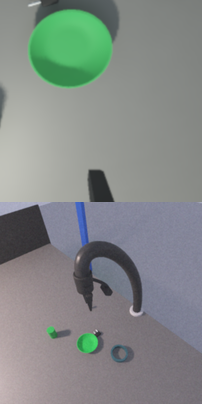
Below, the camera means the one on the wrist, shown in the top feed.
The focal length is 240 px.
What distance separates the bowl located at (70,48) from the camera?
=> Approximately 37.2 centimeters
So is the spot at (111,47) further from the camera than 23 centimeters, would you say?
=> Yes
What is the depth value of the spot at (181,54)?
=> Approximately 41.6 centimeters
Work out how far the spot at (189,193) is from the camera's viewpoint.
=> Approximately 62.8 centimeters
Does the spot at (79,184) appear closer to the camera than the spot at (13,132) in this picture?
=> No
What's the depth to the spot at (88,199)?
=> Approximately 59.3 centimeters
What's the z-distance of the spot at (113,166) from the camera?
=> Approximately 54.2 centimeters
